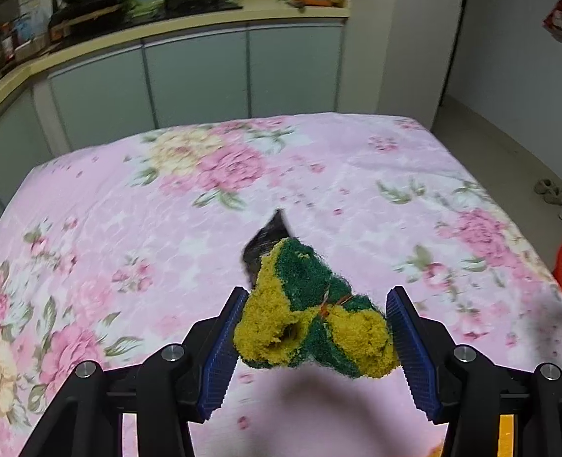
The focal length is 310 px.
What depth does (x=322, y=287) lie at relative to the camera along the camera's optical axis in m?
0.109

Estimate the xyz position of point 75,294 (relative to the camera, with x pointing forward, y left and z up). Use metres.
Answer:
(0.234, 0.193, -0.062)

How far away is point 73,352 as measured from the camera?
198 mm

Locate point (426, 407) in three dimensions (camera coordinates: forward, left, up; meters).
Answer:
(0.064, -0.036, -0.047)

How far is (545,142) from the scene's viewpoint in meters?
1.406

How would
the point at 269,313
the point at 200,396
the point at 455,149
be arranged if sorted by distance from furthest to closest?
the point at 455,149, the point at 269,313, the point at 200,396

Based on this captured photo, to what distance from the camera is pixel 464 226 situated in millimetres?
286

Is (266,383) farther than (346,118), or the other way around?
(346,118)

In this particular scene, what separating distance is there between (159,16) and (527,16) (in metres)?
2.119

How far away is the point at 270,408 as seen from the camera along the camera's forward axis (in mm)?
183

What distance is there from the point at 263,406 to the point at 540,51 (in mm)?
2268

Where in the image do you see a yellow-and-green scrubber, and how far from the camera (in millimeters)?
(311,327), 95 millimeters

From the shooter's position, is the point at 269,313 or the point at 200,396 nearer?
the point at 200,396

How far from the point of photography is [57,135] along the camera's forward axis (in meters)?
0.882

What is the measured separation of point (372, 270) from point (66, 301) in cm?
28.3

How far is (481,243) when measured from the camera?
26.9 cm

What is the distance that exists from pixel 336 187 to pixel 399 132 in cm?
18.0

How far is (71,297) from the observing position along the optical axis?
23.2 cm
